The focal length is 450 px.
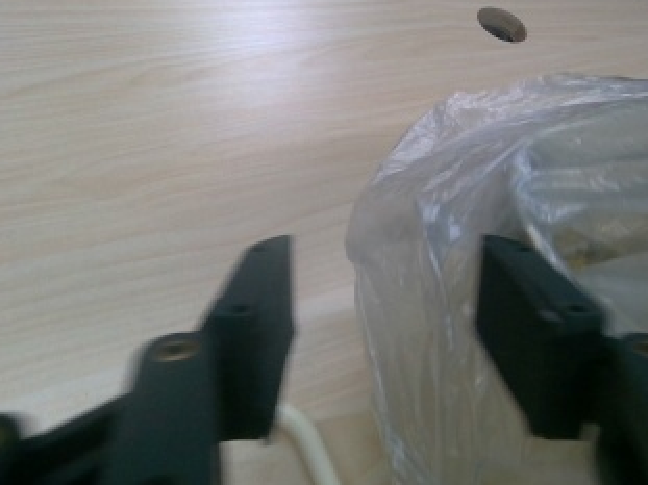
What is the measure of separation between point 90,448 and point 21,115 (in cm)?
25.3

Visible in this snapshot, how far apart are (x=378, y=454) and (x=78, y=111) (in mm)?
245

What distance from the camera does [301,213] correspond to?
0.26 metres

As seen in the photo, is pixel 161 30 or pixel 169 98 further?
pixel 161 30

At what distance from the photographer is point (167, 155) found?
260 mm

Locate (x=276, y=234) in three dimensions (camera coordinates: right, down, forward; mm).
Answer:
(-26, -4, 249)

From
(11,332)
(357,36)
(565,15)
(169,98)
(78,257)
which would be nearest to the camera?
(11,332)

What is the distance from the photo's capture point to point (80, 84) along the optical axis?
0.27 metres

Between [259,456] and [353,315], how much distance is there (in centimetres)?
8.0

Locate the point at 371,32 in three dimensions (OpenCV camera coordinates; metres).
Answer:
(0.039, -0.168, 0.358)

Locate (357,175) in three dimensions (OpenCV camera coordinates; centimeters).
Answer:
(2.1, -4.1, 28.1)

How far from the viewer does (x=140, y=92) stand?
0.28 metres

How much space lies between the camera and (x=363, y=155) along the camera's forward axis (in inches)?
11.46

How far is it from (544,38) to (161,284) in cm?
40.0

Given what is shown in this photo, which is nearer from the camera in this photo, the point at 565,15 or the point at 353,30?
the point at 353,30

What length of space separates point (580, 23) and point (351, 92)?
0.29m

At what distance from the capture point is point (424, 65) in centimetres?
35.1

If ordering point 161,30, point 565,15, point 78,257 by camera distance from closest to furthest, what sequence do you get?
point 78,257 → point 161,30 → point 565,15

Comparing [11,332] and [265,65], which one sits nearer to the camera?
[11,332]

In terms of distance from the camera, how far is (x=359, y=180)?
0.28 metres

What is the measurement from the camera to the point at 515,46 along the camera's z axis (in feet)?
1.29

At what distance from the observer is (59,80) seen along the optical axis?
271 mm

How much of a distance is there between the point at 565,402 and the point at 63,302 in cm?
20.9
